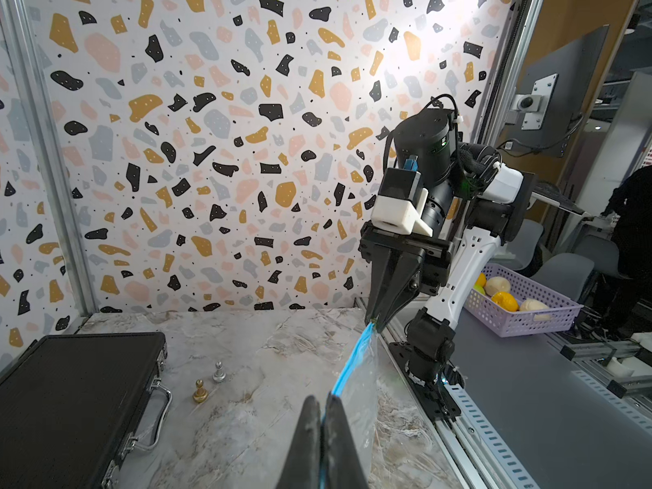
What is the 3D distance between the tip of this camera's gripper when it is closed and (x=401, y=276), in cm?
20.3

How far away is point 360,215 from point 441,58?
0.409 metres

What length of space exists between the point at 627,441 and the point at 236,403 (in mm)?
752

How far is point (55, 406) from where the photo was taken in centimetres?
38.1

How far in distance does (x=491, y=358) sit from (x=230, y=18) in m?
0.942

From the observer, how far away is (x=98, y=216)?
641 millimetres

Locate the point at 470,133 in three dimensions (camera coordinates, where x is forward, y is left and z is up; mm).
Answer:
(770, -400, 285)

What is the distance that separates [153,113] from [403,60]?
585 millimetres

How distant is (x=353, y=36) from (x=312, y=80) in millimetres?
129

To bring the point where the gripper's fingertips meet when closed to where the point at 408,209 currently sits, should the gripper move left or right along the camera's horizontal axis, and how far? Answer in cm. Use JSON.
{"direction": "right", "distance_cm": 6.8}

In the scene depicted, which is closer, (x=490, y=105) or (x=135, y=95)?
(x=135, y=95)

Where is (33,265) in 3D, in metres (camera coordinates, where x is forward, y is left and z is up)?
(0.543, 0.583, -0.039)

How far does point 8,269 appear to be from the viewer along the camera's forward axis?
490 millimetres

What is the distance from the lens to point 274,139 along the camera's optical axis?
68.0 centimetres

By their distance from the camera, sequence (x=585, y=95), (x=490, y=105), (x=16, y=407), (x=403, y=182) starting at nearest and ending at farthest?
(x=403, y=182) → (x=16, y=407) → (x=585, y=95) → (x=490, y=105)

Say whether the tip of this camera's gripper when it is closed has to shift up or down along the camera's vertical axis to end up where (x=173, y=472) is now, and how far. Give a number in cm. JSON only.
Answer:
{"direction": "down", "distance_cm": 25.3}

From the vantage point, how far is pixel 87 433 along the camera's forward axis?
35.6cm

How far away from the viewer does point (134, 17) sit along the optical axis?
53.7 cm

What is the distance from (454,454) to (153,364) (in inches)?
21.27

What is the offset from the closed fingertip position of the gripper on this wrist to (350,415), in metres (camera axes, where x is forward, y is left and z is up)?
(0.061, -0.014, -0.038)

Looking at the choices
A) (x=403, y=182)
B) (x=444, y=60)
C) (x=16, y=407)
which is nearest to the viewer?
(x=403, y=182)

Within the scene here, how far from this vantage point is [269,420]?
1.538 feet

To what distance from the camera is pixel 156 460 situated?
39.3 cm

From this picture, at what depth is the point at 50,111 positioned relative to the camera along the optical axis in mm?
551

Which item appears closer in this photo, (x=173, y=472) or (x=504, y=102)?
(x=173, y=472)

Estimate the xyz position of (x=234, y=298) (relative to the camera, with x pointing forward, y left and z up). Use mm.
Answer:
(783, 263, -148)
